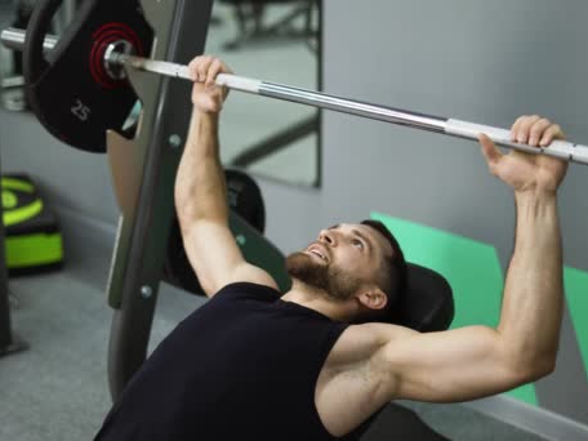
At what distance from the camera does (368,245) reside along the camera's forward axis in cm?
172

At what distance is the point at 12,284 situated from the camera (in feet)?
11.1

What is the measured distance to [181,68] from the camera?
1.89 m

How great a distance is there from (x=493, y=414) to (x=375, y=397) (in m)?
1.15

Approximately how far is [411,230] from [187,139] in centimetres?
80

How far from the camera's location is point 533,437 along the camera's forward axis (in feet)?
7.85

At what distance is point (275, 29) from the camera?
7.11 m

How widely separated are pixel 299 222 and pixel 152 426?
1.57 metres

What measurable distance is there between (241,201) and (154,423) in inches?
35.7

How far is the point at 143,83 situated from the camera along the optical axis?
2.03 m

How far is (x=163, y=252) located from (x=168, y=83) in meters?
0.40

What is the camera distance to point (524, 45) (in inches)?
86.1

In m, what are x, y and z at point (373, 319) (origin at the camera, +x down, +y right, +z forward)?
(0.19, 0.15, 1.73)

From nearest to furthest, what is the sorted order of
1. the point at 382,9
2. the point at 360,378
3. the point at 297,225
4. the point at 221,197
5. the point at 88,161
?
the point at 360,378 < the point at 221,197 < the point at 382,9 < the point at 297,225 < the point at 88,161

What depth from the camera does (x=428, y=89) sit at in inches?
94.1

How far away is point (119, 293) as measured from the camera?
6.94 feet

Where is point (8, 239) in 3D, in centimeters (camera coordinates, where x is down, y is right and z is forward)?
(7, -108, 336)

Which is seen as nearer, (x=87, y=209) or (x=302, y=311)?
(x=302, y=311)

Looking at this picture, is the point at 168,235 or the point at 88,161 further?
the point at 88,161

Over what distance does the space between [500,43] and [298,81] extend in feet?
11.7

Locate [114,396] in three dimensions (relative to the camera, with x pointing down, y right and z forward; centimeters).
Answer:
(44, -45, 220)

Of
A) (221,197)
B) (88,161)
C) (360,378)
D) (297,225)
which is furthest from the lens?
(88,161)

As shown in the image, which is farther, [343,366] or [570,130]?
[570,130]
